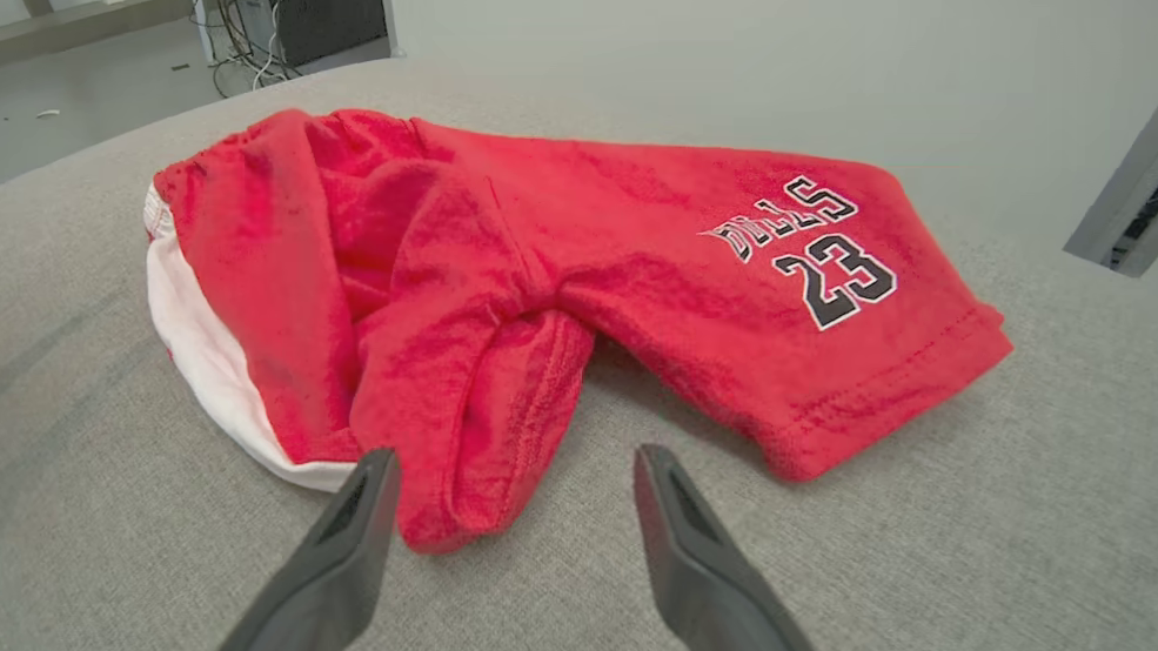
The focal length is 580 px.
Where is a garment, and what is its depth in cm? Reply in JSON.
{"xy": [577, 249], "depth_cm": 18.7}
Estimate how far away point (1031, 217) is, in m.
0.507
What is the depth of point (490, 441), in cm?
16.2
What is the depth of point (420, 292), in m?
0.183
